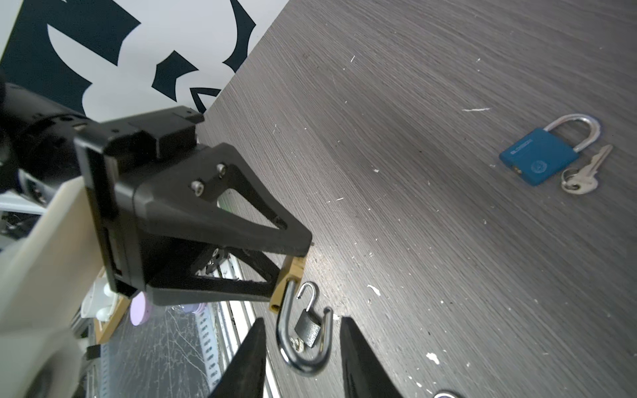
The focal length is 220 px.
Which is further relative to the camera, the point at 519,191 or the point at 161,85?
the point at 161,85

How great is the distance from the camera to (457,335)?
20.8cm

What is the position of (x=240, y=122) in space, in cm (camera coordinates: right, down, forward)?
(-13.2, -15.3, 46.2)

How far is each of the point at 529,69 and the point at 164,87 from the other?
653 mm

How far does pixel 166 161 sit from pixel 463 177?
10.38 inches

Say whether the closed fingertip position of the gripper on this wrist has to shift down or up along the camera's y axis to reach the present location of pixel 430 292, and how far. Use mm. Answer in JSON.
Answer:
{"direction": "down", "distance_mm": 36}

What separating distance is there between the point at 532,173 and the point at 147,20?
64.4 centimetres

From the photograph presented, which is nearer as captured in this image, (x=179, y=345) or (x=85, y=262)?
(x=85, y=262)

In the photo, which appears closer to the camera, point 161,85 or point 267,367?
point 267,367

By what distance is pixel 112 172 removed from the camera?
9.6cm

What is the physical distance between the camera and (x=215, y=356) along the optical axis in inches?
13.98

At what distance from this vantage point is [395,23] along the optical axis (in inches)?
12.36

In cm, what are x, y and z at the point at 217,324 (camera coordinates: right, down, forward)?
(-14.3, 19.1, 36.7)

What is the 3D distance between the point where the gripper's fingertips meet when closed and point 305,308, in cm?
21.9

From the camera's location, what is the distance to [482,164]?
0.23 meters

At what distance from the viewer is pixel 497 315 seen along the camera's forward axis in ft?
0.64

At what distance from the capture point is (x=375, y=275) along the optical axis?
257 millimetres

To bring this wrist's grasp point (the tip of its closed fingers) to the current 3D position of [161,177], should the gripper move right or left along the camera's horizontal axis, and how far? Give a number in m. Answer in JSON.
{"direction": "left", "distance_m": 0.063}

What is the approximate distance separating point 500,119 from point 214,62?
577mm

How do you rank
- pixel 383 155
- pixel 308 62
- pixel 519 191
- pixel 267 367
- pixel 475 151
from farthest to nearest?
1. pixel 308 62
2. pixel 267 367
3. pixel 383 155
4. pixel 475 151
5. pixel 519 191

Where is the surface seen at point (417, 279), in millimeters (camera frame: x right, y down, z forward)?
(119, 77, 234)

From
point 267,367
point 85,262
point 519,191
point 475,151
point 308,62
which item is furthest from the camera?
point 308,62

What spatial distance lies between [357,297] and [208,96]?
0.59 meters

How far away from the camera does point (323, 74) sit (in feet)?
1.20

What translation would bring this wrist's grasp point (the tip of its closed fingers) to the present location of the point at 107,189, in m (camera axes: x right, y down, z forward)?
(-0.087, -0.055, 0.006)

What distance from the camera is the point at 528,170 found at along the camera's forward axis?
19.6cm

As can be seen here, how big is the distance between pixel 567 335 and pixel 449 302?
0.08 meters
